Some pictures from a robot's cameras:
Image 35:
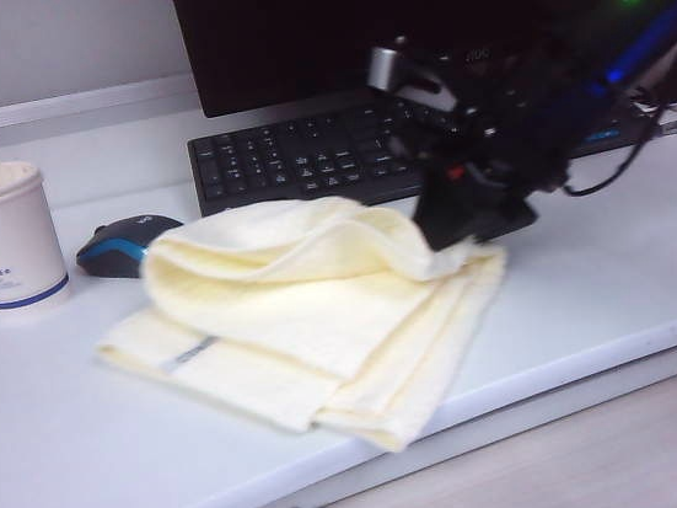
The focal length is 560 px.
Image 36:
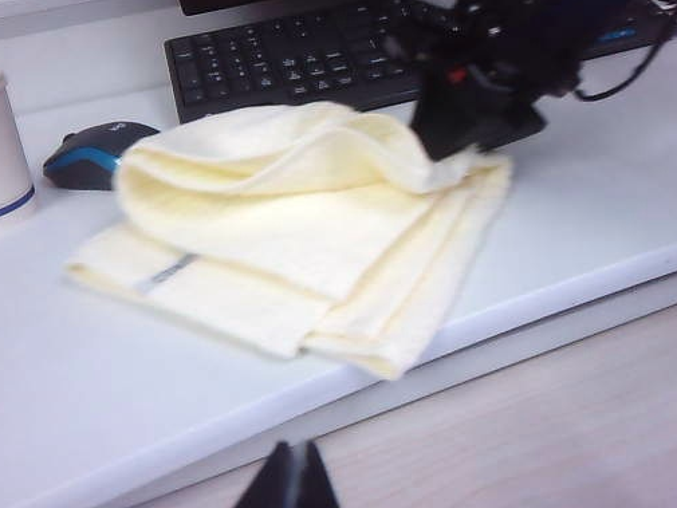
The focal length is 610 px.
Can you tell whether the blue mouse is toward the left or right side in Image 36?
left
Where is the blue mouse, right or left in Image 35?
left
